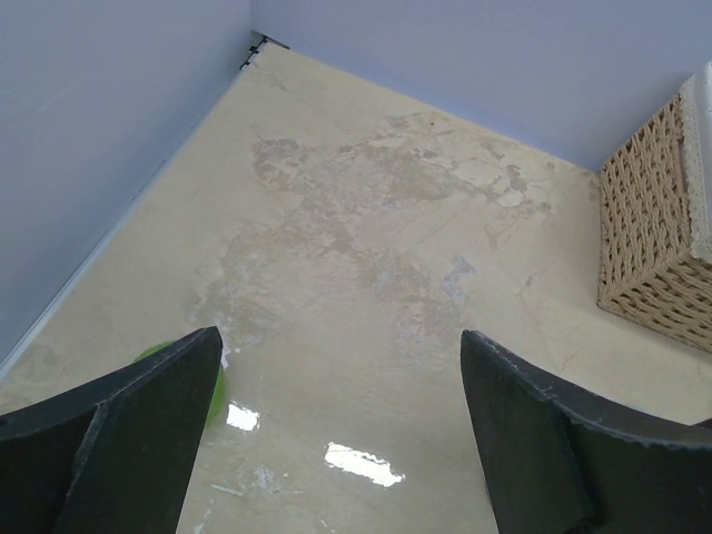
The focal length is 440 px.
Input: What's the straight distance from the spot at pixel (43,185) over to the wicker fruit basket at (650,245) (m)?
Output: approximately 0.587 m
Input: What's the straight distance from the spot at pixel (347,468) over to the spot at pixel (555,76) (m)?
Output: approximately 0.522 m
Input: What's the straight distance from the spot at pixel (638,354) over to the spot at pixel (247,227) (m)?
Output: approximately 0.460 m
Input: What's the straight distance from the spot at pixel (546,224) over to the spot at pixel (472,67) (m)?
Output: approximately 0.229 m
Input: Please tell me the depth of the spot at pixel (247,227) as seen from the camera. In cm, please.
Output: approximately 46.4 cm
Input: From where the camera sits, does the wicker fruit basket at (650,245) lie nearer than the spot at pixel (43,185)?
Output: no
